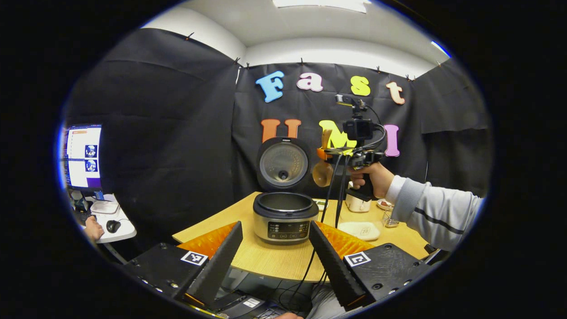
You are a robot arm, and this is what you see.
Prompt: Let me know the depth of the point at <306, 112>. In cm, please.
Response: Maybe 107.4 cm.

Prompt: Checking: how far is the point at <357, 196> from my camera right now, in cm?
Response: The point at <357, 196> sits about 31.6 cm away.

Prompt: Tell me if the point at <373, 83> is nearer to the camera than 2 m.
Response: yes

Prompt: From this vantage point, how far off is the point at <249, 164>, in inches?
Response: Looks like 43.7 in.

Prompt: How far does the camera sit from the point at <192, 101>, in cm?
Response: Roughly 77.4 cm from the viewpoint.

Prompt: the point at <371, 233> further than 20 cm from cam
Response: yes

